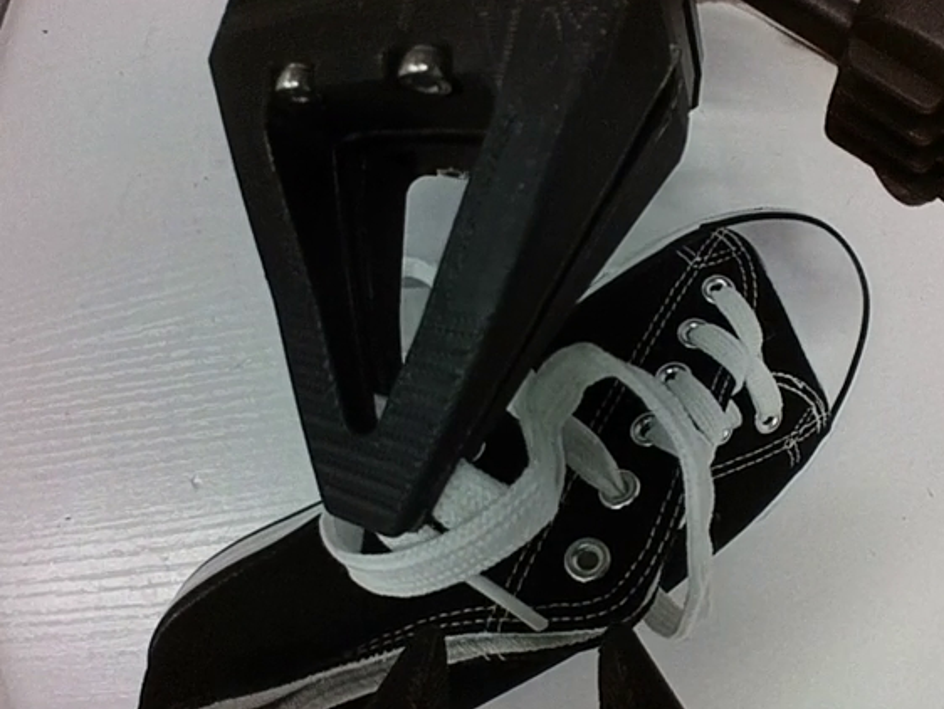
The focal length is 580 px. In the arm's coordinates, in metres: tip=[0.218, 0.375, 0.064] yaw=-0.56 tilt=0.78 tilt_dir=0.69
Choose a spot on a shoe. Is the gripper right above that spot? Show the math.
Shoe: at (696, 357)
Spot straight below the gripper: (511, 625)
Gap right in the image ≈ 0.051 m
Gap up in the image ≈ 0.062 m
Image right, in the arm's axes = (cos(yaw), sin(yaw)) = (cos(-0.56), sin(-0.56)) = (0.847, -0.531)
Image up, in the arm's axes = (-sin(yaw), cos(yaw)) = (0.531, 0.847)
Move = gap right × image right + gap up × image up = 0.051 × (0.847, -0.531) + 0.062 × (0.531, 0.847) = (0.076, 0.025) m
Goal = tip + move = (0.218, 0.375) + (0.076, 0.025) = (0.294, 0.400) m
Distance to move = √(0.076² + 0.025²) = 0.080 m
Lined up (within 0.02 m)? 0.080 ≥ 0.02, so no
